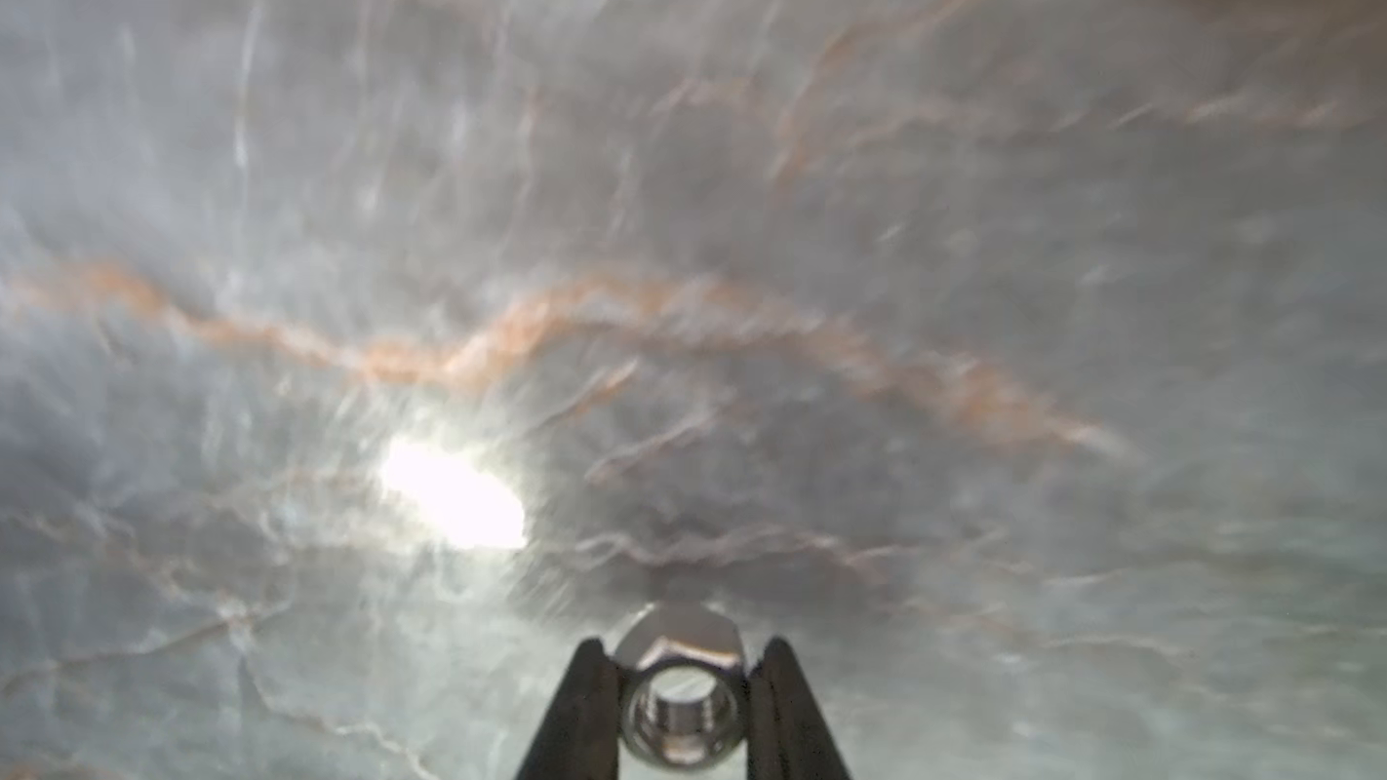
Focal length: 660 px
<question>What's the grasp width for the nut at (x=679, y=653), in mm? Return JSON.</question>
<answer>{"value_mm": 17}</answer>
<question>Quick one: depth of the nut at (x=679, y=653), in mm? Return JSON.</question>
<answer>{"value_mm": 88}</answer>
